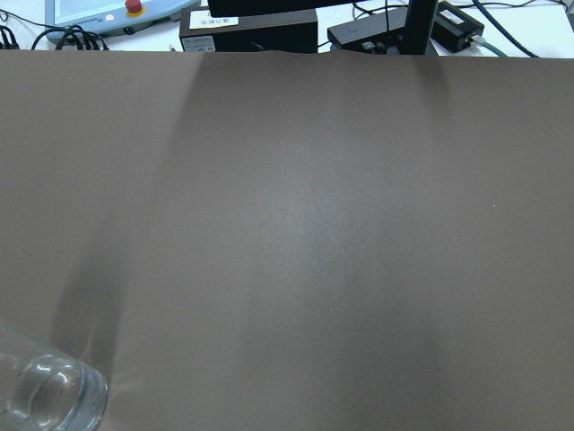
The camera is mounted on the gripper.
point (85, 414) or point (253, 286) farther away:
Point (253, 286).
point (502, 265) depth estimate:
393 mm.
point (251, 339) distance from viewpoint:
370 mm.
point (31, 145) camera distance:
514 mm.
point (230, 132) depth value:
505 mm.
measured distance point (502, 265) to point (31, 145):
552 mm.
